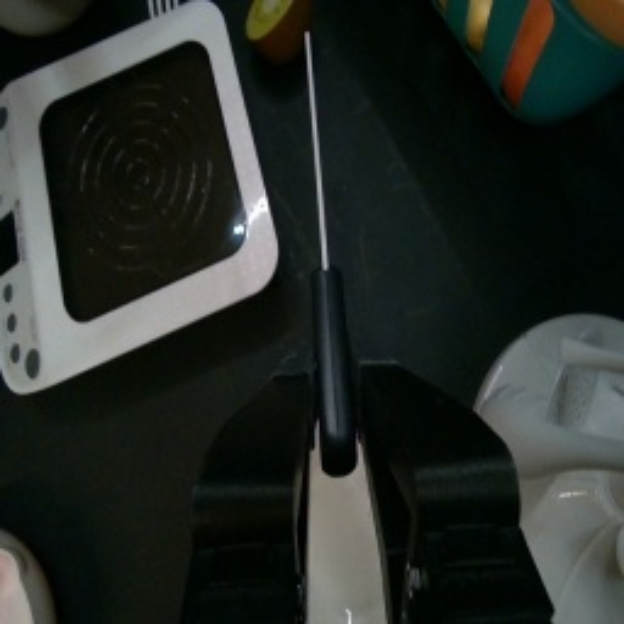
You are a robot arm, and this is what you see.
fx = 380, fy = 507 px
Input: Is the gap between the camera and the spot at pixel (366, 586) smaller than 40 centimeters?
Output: yes
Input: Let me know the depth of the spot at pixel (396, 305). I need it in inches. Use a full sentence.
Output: The distance between the lens and the spot at pixel (396, 305) is 9.0 inches.
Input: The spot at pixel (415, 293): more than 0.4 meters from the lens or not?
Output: no
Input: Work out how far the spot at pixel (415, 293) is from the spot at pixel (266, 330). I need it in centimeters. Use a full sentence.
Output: The distance from the spot at pixel (415, 293) to the spot at pixel (266, 330) is 9.1 centimeters.
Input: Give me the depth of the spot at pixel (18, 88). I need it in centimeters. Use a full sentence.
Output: Seen from the camera, the spot at pixel (18, 88) lies at a depth of 23.3 centimeters.
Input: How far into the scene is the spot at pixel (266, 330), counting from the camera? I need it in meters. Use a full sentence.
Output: The spot at pixel (266, 330) appears at a camera distance of 0.231 meters.
